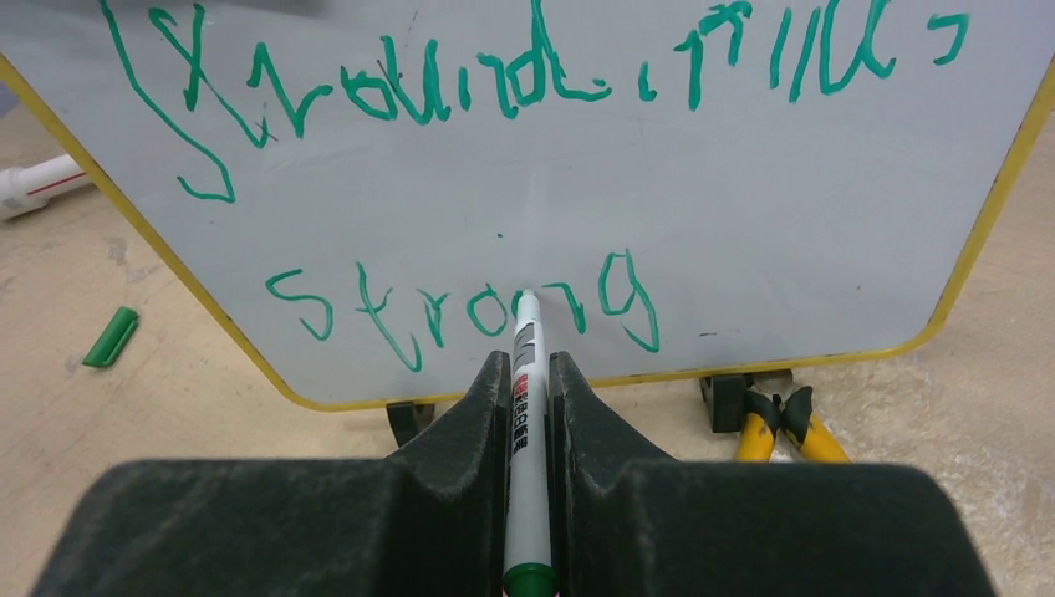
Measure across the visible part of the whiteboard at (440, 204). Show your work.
Real size ≈ 30.3 cm
Endpoints: (118, 204), (999, 204)
Size in the image = 999 − 118 = 881 px
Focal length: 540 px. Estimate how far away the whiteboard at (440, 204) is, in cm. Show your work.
Depth = focal length × real size ÷ size in the image = 540 × 30.3 ÷ 881 = 18.6 cm
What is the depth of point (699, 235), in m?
0.19
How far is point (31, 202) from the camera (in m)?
0.43
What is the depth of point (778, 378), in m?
0.25
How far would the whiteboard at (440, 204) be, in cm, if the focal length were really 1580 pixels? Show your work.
Depth = focal length × real size ÷ size in the image = 1580 × 30.3 ÷ 881 = 54.3 cm
